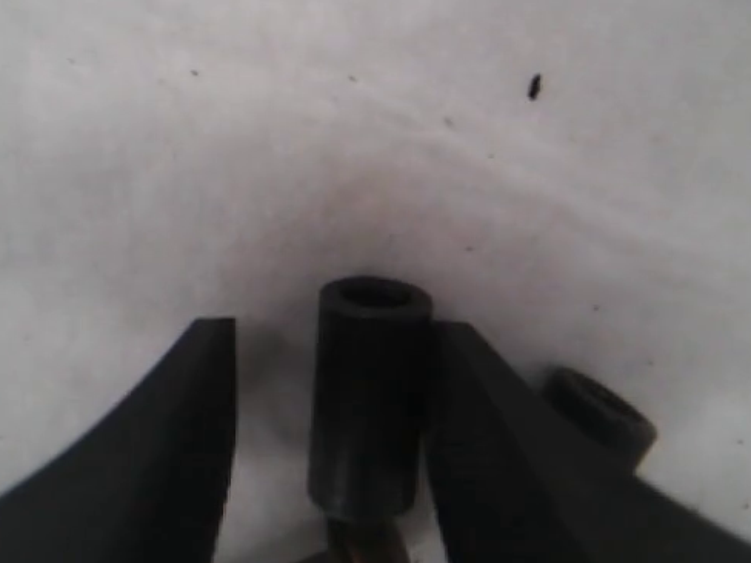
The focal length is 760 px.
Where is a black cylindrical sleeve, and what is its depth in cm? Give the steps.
Position in the image: (370, 399)
Edge pixels: (363, 523), (380, 279)
Span in the image = sqrt((380 - 363)^2 + (523 - 279)^2) = 245 px
Physical span: about 3.7 cm
Distance from the camera = focal length * physical span / span in the image = 760 * 3.7 / 245 = 11.5 cm
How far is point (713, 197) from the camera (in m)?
0.140
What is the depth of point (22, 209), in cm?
12.2
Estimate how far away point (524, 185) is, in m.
0.134
